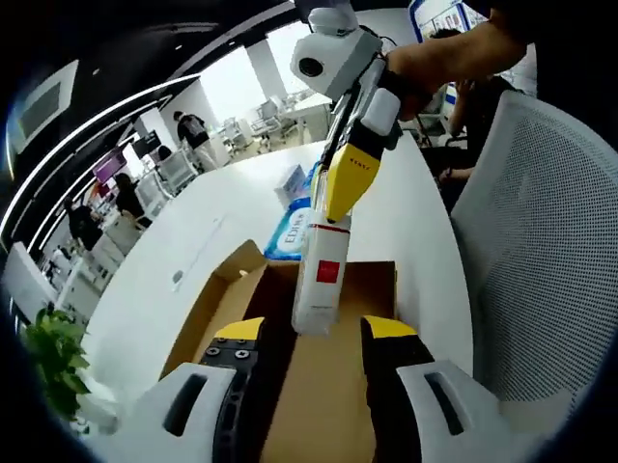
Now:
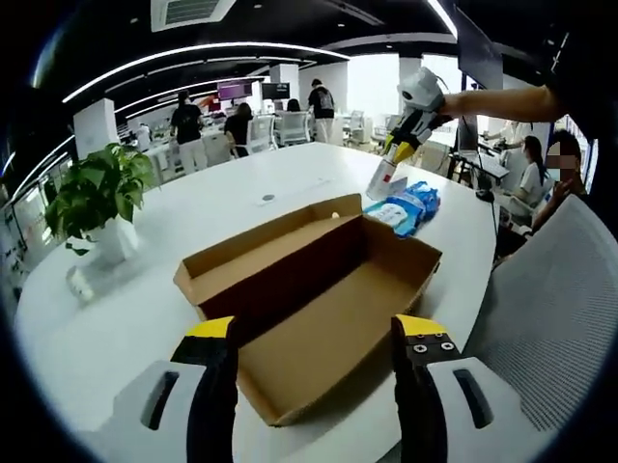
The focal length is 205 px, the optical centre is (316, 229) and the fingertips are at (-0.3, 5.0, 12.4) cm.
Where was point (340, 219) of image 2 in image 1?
[251, 276]
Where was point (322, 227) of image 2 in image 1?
[241, 292]
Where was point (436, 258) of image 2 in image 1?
[392, 269]
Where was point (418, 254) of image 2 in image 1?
[371, 272]
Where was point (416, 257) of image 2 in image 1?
[372, 276]
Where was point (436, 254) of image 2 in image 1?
[389, 265]
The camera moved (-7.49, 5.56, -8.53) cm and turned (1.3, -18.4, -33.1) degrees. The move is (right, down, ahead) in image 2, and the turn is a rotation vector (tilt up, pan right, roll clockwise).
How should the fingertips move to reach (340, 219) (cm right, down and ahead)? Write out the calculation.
In image 1: (251, 276)
Lens distortion: too large to triangulate
Estimated depth ≈ 36.4 cm
Right of the camera = (x - centre x) × depth / focal length = (340 - 316) × 36.4 / 205 = 4.3 cm
Down from the camera = (y - centre y) × depth / focal length = (219 - 229) × 36.4 / 205 = -1.8 cm
Offset = (right, down, depth) - fingertips = (4.3, -1.8, 36.4) - (-0.3, 5.0, 12.4) = (4.6, -6.8, 24.0) cm
Between the fingers? no
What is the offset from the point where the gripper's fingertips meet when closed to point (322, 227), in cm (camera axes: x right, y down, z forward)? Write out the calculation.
In image 1: (241, 292)
Lens distortion: too large to triangulate
Estimated depth ≈ 35.9 cm
Right of the camera = (x - centre x) × depth / focal length = (322 - 316) × 35.9 / 205 = 1.1 cm
Down from the camera = (y - centre y) × depth / focal length = (227 - 229) × 35.9 / 205 = -0.4 cm
Offset = (right, down, depth) - fingertips = (1.1, -0.4, 35.9) - (-0.3, 5.0, 12.4) = (1.4, -5.4, 23.5) cm
Between the fingers? no
